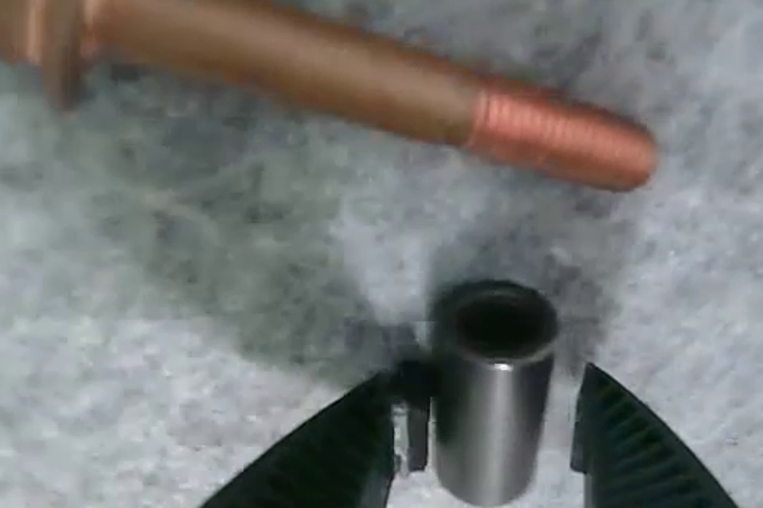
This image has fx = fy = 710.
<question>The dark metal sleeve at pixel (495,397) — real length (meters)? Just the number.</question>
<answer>0.036</answer>
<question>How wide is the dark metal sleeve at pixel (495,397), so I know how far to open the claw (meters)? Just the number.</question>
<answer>0.017</answer>
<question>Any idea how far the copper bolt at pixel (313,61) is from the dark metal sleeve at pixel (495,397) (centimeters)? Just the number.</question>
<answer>5.0</answer>
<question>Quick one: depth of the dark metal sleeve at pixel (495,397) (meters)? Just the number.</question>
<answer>0.098</answer>
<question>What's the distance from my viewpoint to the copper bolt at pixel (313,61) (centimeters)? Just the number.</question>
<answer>7.6</answer>
